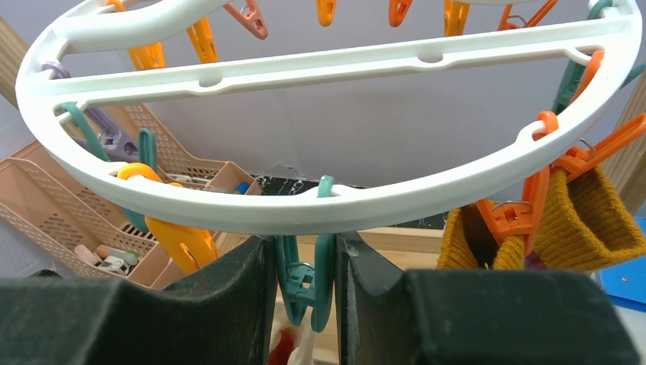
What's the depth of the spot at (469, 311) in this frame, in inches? approx. 1.2 in
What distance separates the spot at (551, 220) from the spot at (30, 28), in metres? approx. 0.865 m
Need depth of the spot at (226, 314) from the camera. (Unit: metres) approx. 0.060 m
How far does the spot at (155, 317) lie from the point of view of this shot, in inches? approx. 1.6 in
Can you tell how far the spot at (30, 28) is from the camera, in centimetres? approx. 61.6 cm
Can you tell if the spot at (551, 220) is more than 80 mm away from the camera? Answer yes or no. yes
